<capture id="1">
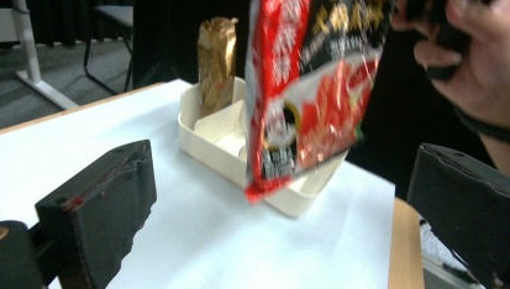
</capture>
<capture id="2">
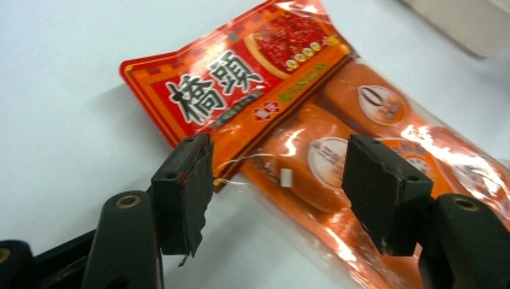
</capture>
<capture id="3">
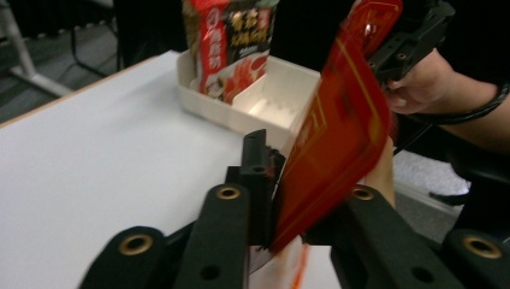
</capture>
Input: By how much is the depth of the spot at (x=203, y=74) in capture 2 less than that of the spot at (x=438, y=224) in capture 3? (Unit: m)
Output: 1.046 metres.
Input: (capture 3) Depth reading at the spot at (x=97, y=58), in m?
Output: 1.882 metres.
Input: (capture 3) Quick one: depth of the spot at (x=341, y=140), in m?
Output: 0.067 metres.
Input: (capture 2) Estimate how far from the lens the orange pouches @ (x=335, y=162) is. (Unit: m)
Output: 0.150 metres.
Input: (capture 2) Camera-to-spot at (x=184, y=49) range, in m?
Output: 0.175 metres.
